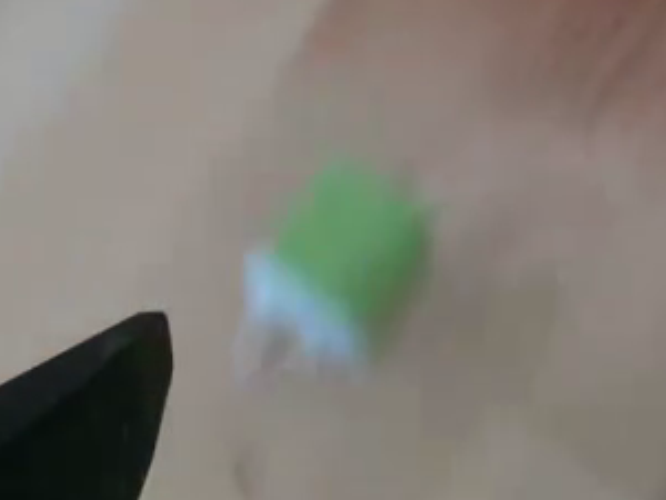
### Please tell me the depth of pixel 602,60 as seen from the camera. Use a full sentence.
Along the camera's viewing axis, pixel 602,60 is 17.3 centimeters out.

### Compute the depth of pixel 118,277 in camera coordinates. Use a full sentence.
The camera depth at pixel 118,277 is 19.6 centimeters.

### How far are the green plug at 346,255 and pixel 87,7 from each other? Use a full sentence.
Between the green plug at 346,255 and pixel 87,7, the distance is 11.2 centimeters.

